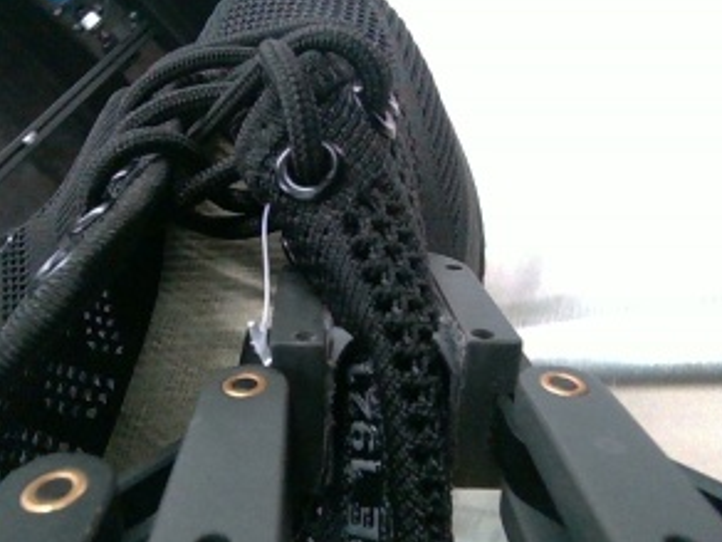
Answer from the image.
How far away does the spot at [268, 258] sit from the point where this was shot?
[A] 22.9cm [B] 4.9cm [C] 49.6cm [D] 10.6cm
D
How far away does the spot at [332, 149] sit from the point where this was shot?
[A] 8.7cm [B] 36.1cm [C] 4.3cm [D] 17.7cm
A
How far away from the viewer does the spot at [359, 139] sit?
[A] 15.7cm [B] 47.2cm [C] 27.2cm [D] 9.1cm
D
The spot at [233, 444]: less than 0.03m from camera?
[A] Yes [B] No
B
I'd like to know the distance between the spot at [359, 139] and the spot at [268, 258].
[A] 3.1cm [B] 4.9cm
A
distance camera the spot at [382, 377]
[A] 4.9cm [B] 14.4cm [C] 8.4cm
C
